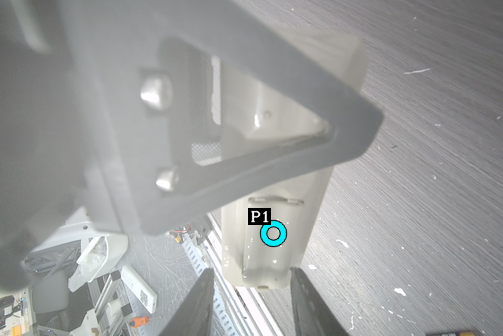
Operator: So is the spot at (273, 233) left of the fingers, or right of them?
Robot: right
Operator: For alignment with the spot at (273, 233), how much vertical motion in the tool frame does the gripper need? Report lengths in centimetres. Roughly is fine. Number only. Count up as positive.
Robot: 2
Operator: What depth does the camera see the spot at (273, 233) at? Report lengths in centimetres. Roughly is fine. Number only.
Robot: 9
